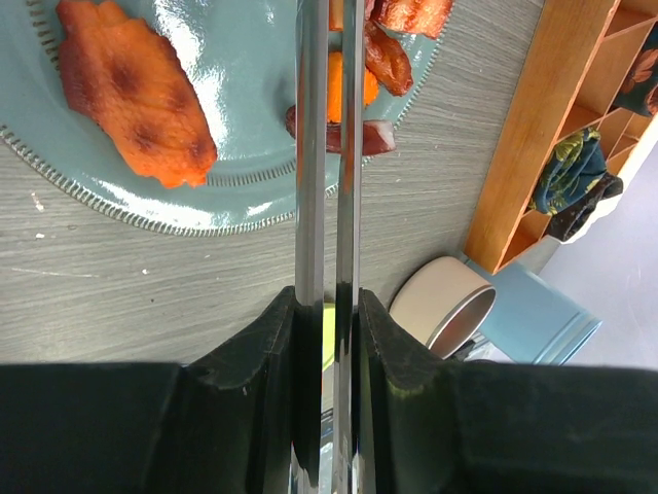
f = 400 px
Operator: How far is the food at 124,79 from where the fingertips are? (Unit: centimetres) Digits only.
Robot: 10.2
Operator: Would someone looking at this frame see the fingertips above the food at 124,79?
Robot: no
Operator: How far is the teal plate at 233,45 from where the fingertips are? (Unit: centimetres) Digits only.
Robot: 11.1
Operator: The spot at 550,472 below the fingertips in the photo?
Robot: yes
